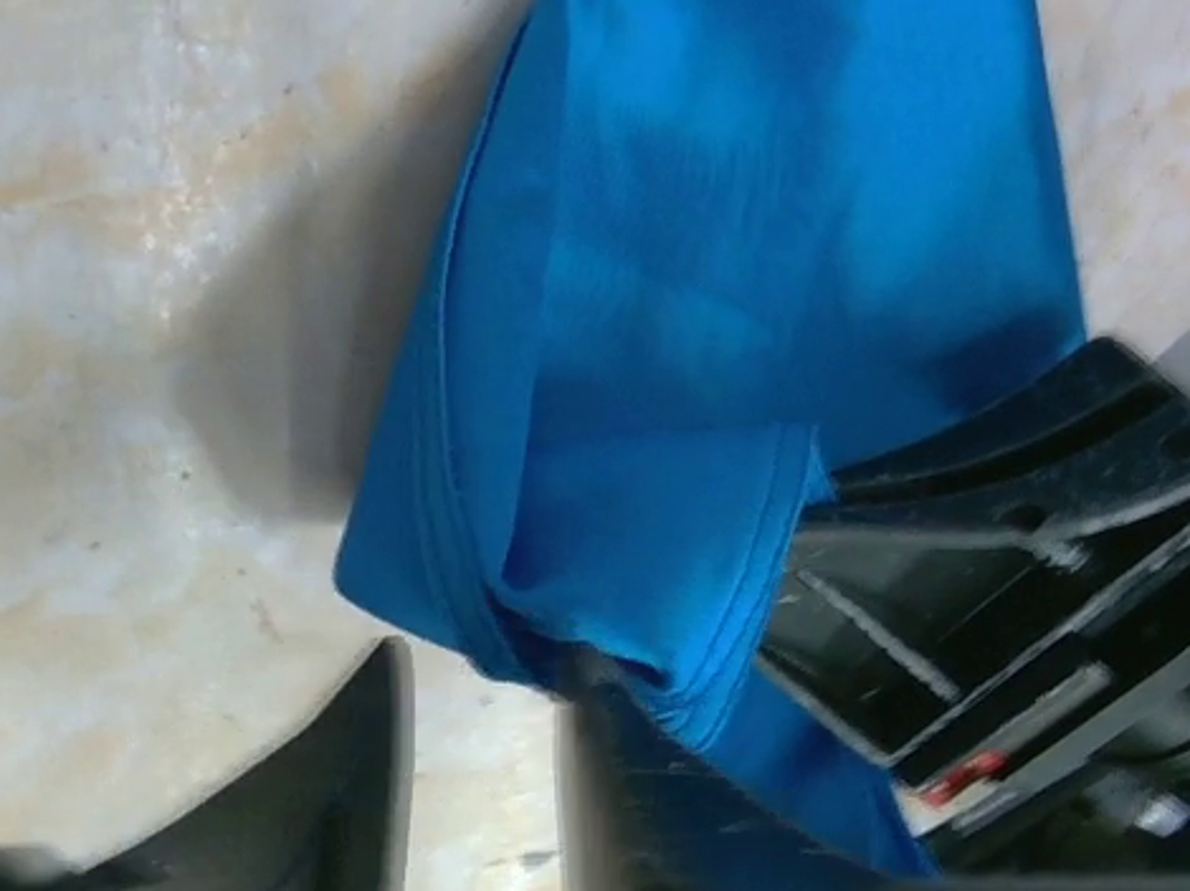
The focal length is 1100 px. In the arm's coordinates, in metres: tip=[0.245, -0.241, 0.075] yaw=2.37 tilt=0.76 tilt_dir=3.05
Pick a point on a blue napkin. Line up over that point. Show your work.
Blue napkin: pixel (753, 261)
Going straight down, the gripper lands at: (437, 635)
Error right in the image ~ 0.111 m
Error up in the image ~ 0.034 m
Image right, in the arm's axes = (cos(yaw), sin(yaw)) = (cos(2.37), sin(2.37)) = (-0.717, 0.697)
Image up, in the arm's axes = (-sin(yaw), cos(yaw)) = (-0.697, -0.717)
Move = error right * image right + error up * image up = 0.111 * (-0.717, 0.697) + 0.034 * (-0.697, -0.717) = (-0.103, 0.053) m
Goal = tip + move = (0.245, -0.241) + (-0.103, 0.053) = (0.142, -0.188) m
Distance to move = sqrt((-0.103)**2 + 0.053**2) = 0.116 m
Lined up already (within 0.02 m)? 0.116 >= 0.02, so no
